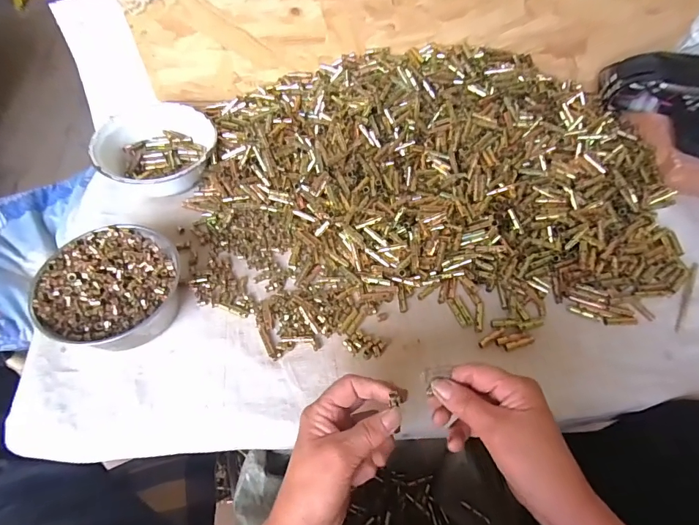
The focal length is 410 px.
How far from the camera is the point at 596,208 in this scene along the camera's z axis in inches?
22.38

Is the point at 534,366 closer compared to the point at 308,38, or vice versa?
the point at 534,366

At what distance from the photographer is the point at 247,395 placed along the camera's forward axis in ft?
1.509

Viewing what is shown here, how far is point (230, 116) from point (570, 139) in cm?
53.7

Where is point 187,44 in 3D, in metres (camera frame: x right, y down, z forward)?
(-0.254, -0.342, 0.642)

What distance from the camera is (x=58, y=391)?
1.493 ft

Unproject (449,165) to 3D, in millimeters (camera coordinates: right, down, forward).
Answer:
(158, -152, 648)

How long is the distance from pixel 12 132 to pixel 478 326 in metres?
1.951

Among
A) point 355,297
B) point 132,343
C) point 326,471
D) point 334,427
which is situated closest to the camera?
point 326,471

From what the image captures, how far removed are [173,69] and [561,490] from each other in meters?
0.759

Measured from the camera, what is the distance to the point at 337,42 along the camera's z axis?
2.152 feet

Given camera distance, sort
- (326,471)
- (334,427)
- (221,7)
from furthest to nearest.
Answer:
(221,7), (334,427), (326,471)

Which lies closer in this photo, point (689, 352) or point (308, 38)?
point (689, 352)

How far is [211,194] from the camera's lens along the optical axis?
616 mm

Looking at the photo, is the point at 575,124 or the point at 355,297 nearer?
the point at 355,297

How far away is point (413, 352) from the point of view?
494 millimetres

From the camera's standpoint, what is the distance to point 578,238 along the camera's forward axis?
22.16 inches

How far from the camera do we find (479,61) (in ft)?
2.159

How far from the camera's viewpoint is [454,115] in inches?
25.70

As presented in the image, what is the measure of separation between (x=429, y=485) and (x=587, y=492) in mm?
350

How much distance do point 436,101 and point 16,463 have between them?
2.438 ft

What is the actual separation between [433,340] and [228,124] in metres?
0.468

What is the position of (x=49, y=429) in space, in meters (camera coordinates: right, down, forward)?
(-0.320, 0.178, 0.429)
